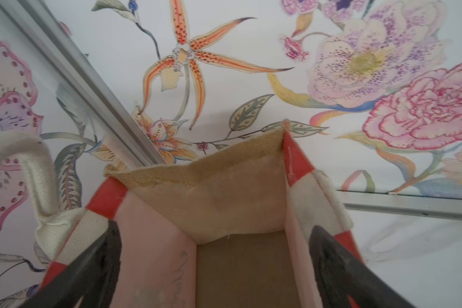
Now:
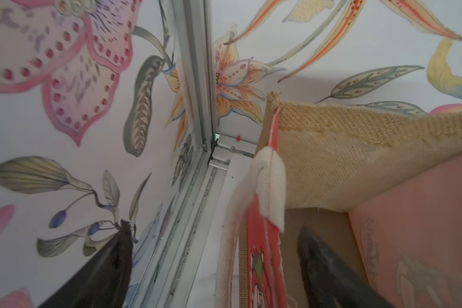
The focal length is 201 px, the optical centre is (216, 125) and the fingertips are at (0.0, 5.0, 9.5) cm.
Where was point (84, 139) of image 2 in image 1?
[4, 224]
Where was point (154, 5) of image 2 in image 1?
[58, 113]
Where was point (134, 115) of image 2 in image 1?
[59, 193]
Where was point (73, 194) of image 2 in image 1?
[3, 265]
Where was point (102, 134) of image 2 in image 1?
[24, 216]
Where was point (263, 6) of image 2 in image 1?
[143, 86]
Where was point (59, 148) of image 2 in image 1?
out of view
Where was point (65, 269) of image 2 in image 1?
out of view
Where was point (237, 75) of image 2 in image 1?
[160, 132]
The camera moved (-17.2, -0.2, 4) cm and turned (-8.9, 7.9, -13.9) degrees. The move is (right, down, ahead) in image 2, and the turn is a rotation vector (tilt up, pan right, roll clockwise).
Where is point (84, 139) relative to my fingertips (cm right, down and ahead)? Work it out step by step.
Same point in image 1: (4, 224)
Lens distortion: small
Corrected for the turn = (4, 224) rotated by (8.9, -7.9, 13.9) degrees = (-69, 139)
Shift in x = -69 − 84 = -153 px
Pixels from centre = -69 − 216 = -285 px
Depth = (focal length × move right − pixels from centre × move ahead) / shift = (201 × (-17.2) − (-285) × 4) / (-153) = (-3457.2 − (-1140)) / (-153) = -2317.2 / (-153) = 15.1 cm
Right of the camera = (x − centre x) × depth / focal length = (84 − 216) × 15.1 / 201 = -9.9 cm
Down from the camera = (y − centre y) × depth / focal length = (139 − 125) × 15.1 / 201 = 1.1 cm
From the fingertips = (right, down, depth) − fingertips = (-9.9, 1.1, 15.1) − (0.0, 5.0, 9.5) = (-9.9, -3.9, 5.6) cm
Is that point where the fingertips would close? no
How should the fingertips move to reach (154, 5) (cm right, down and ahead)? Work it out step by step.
Same point in image 1: (58, 113)
Lens distortion: small
Corrected for the turn = (58, 113) rotated by (8.9, -7.9, 13.9) degrees = (13, 29)
Shift in x = 13 − 154 = -141 px
Pixels from centre = 13 − 216 = -203 px
Depth = (focal length × move right − pixels from centre × move ahead) / shift = (201 × (-17.2) − (-203) × 4) / (-141) = (-3457.2 − (-812)) / (-141) = -2645.2 / (-141) = 18.8 cm
Right of the camera ≈ -5.8 cm
Down from the camera ≈ -10.5 cm
From the fingertips = (right, down, depth) − fingertips = (-5.8, -10.5, 18.8) − (0.0, 5.0, 9.5) = (-5.8, -15.5, 9.3) cm
Is that point where the fingertips would close? no
